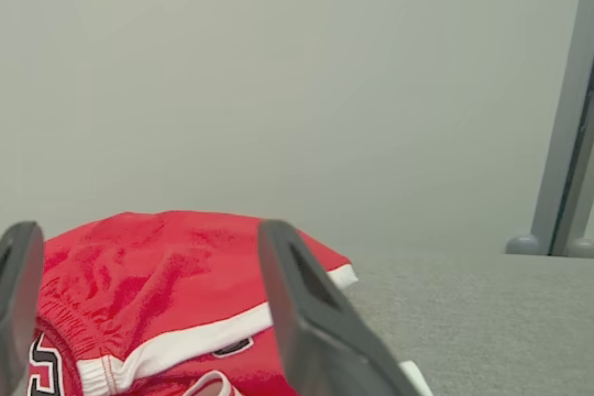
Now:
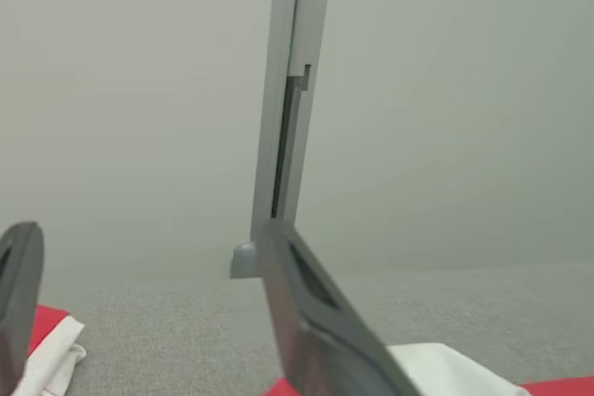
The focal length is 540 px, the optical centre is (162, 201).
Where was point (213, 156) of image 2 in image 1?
[495, 139]
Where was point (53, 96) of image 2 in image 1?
[331, 72]
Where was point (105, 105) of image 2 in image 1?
[381, 81]
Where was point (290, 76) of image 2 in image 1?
out of view
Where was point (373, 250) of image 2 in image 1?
out of view
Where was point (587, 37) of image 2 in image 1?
out of view
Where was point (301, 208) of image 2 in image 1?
out of view
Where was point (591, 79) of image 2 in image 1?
out of view
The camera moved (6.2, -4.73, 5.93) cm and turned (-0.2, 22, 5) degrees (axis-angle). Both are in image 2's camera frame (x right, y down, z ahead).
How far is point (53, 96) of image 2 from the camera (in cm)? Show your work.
In image 1: (331, 72)
Lens distortion: small
Without the rotation = (331, 72) rotated by (0.2, -22, -5) degrees = (107, 70)
Parallax in x = 107 - 53 = 54 px
Pixels from centre = 107 - 162 = -55 px
Depth = (focal length · move right - pixels from centre · move ahead) / parallax = (540 · 6.2 - (-55) · 5.93) / 54 = (3348 - (-326.15)) / 54 = 3674.15 / 54 = 68.0 cm
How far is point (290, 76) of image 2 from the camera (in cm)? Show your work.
In image 1: out of view, so can't triangulate
Estimated depth ≈ 71.6 cm
